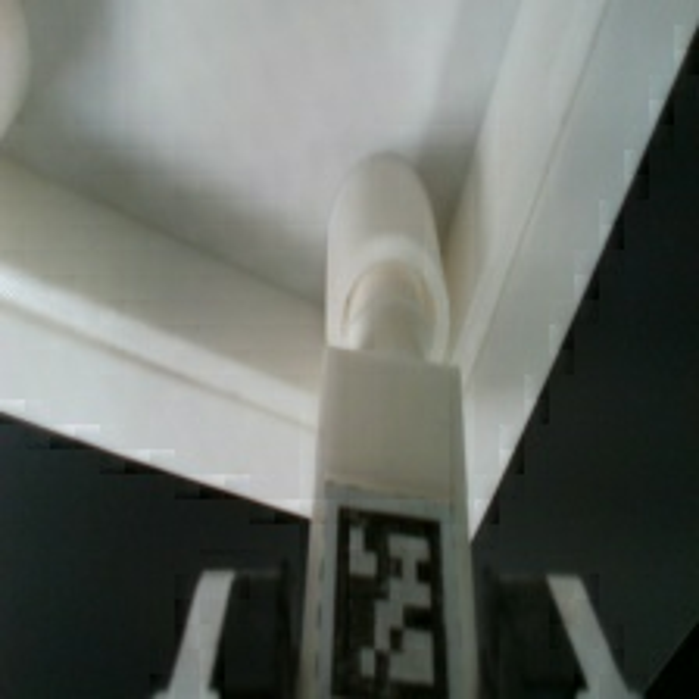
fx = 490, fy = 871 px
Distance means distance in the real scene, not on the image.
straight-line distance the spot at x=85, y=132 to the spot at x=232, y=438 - 5.9 centimeters
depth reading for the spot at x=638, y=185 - 14.6 centimeters
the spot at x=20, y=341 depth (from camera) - 12.2 centimeters
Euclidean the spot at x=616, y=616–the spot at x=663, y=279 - 11.0 centimeters
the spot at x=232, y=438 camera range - 13.6 centimeters
